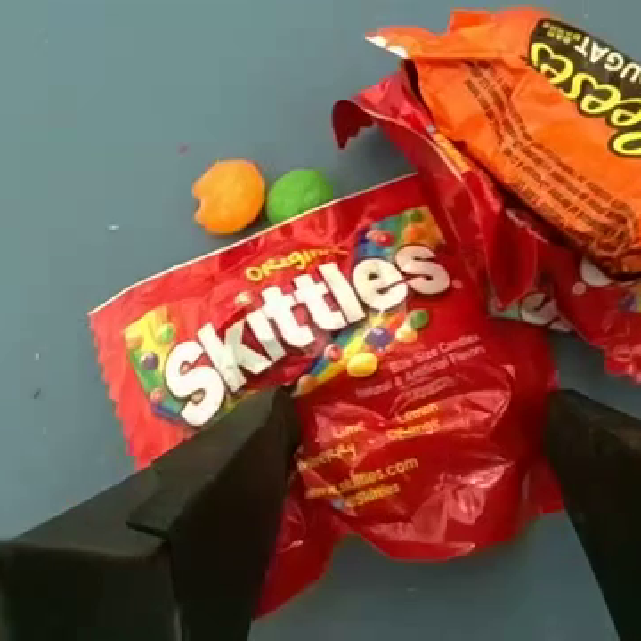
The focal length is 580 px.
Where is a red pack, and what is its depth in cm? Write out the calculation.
Pixel: (332, 308)
Edge pixels: (269, 230), (404, 558)
Apparent size = sqrt((404 - 269)^2 + (558 - 230)^2) = 355 px
Actual size: about 6.0 cm
Distance from the camera = focal length * actual size / apparent size = 580 * 6.0 / 355 = 9.8 cm
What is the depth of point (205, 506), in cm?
6.7
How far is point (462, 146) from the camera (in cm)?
8.8
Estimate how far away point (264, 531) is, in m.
0.089
